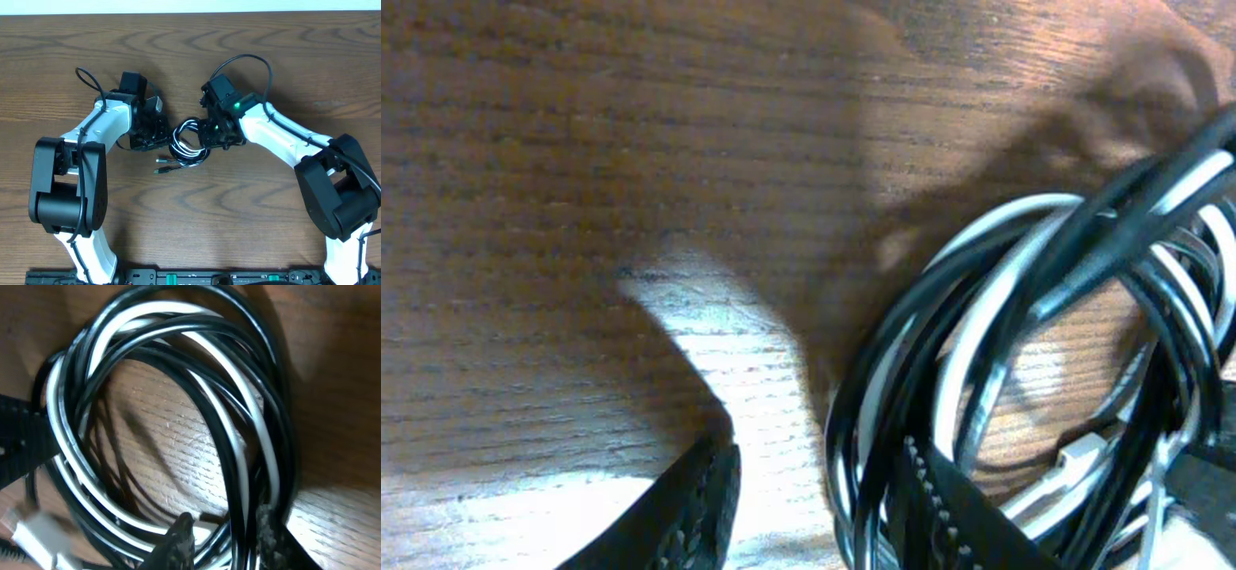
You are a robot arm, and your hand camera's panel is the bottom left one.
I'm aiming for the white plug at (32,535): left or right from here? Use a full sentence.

Horizontally, the white plug at (32,535) is offset from the gripper to the left.

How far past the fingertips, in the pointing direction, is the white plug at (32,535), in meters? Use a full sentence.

Along where the gripper points, the separation between its tips and the white plug at (32,535) is 0.046 meters.

